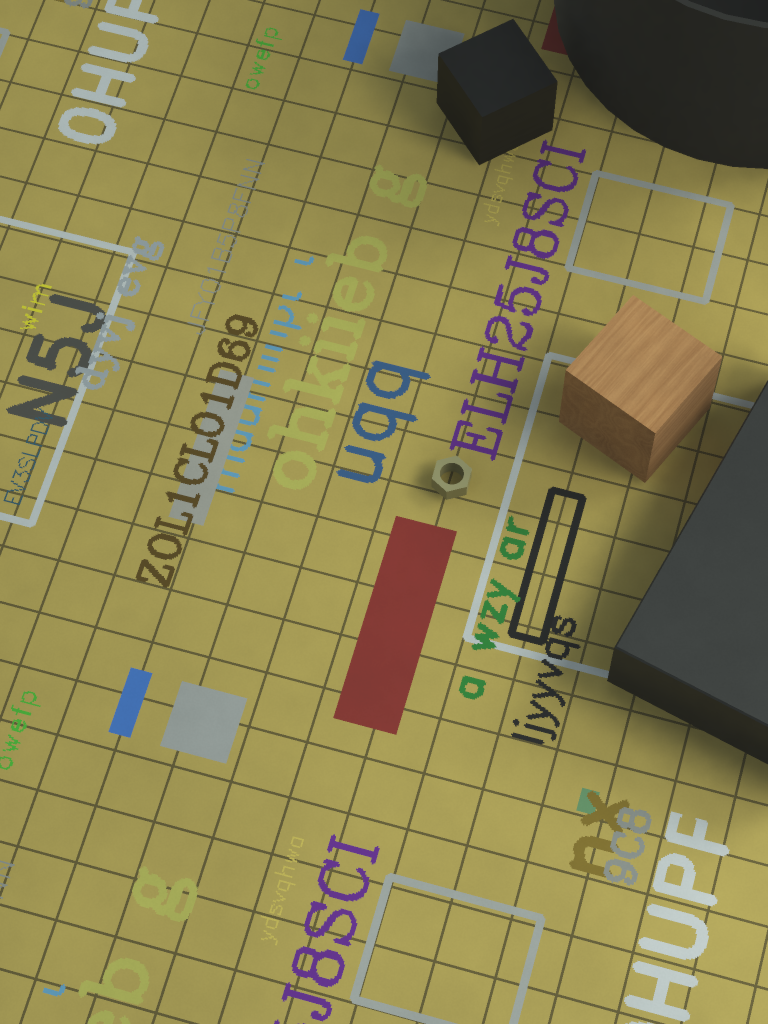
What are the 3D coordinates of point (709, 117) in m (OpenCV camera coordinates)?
(0.150, -0.182, 1.232)

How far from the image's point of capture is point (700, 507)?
114.4 centimetres

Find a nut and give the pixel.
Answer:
(454, 467)

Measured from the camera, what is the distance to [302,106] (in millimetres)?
1278

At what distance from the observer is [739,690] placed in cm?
110.8

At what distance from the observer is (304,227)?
1249 millimetres

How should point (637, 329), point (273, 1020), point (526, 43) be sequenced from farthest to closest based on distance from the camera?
point (526, 43) → point (637, 329) → point (273, 1020)

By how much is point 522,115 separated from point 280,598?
260mm

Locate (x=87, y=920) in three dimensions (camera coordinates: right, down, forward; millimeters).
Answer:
(-123, 169, 1105)

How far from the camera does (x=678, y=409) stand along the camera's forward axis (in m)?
1.16

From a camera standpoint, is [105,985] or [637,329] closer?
[105,985]

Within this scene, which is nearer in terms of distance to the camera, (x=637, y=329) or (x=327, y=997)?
(x=327, y=997)

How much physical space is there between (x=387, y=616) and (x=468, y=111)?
0.25m

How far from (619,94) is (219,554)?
0.965 ft

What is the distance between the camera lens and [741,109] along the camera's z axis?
1.22 m

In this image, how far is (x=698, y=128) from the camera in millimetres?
1243

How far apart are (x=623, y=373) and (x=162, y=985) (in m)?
0.33

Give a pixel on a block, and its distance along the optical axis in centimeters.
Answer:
(639, 388), 115.8 centimeters

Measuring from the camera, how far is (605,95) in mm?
1270
